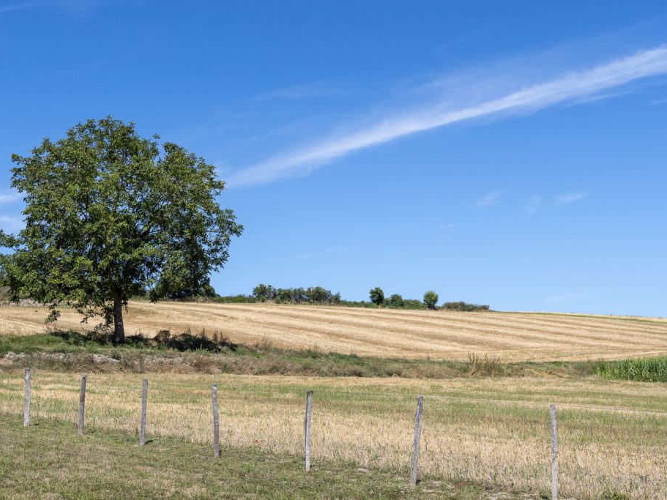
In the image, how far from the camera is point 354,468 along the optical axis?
1784 cm

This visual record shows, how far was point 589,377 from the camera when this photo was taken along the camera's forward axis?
56.3 metres

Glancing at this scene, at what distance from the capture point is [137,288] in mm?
56931

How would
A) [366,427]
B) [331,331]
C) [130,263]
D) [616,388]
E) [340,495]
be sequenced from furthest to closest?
[331,331] → [130,263] → [616,388] → [366,427] → [340,495]

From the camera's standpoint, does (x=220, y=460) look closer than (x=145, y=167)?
Yes

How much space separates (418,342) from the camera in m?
71.9

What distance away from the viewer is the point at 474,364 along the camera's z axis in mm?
54088

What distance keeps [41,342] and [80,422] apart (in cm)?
3198

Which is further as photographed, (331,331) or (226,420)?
(331,331)

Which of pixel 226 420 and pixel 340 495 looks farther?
pixel 226 420

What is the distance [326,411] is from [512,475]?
12719 millimetres

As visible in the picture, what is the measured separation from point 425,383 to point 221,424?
2390 centimetres

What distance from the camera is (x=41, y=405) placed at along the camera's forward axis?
93.2ft

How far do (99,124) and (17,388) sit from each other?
30.8 meters

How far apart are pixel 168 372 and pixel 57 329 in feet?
49.0

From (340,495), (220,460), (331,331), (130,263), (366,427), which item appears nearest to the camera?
(340,495)

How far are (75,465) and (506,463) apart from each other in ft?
33.3

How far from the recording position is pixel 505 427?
24.8 metres

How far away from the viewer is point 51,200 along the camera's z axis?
5489 centimetres

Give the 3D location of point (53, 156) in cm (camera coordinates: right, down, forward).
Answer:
(-2146, -717, 5807)

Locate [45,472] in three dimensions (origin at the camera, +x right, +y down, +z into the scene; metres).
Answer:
(-6.55, 5.06, 17.24)

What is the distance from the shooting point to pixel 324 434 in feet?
71.6

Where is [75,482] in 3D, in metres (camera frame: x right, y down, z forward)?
(-5.60, 5.03, 16.44)
